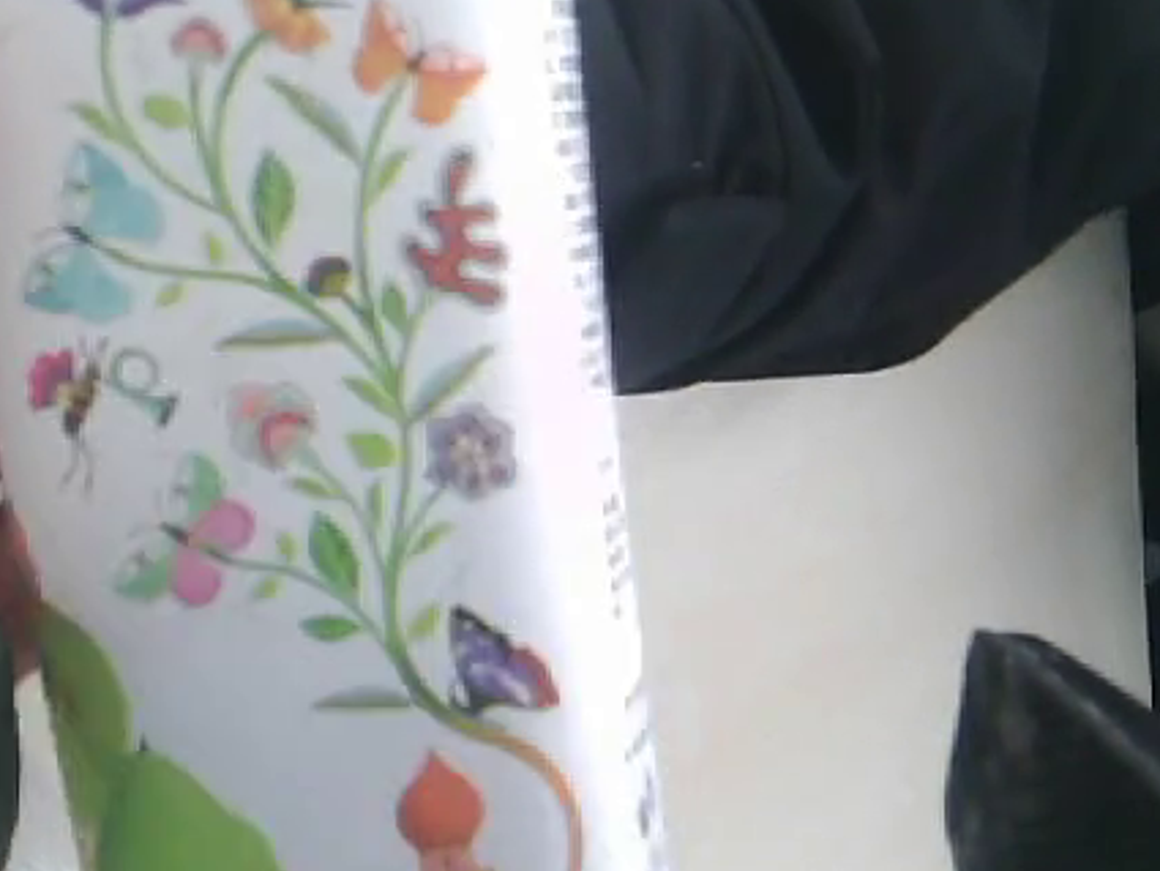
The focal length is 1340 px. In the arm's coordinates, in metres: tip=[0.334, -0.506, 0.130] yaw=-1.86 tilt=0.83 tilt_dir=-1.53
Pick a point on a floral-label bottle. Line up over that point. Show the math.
Floral-label bottle: pixel (334, 397)
Spot straight below the gripper: (507, 720)
Error right in the image ~ -0.015 m
Error up in the image ~ 0.030 m
Image right, in the arm's axes = (cos(yaw), sin(yaw)) = (cos(-1.86), sin(-1.86)) = (-0.285, -0.958)
Image up, in the arm's axes = (-sin(yaw), cos(yaw)) = (0.958, -0.285)
Move = error right * image right + error up * image up = -0.015 * (-0.285, -0.958) + 0.030 * (0.958, -0.285) = (0.033, 0.006) m
Goal = tip + move = (0.334, -0.506) + (0.033, 0.006) = (0.367, -0.500) m
Length of the move = sqrt(0.033**2 + 0.006**2) = 0.034 m
Already lined up (within 0.02 m)? 0.034 >= 0.02, so no
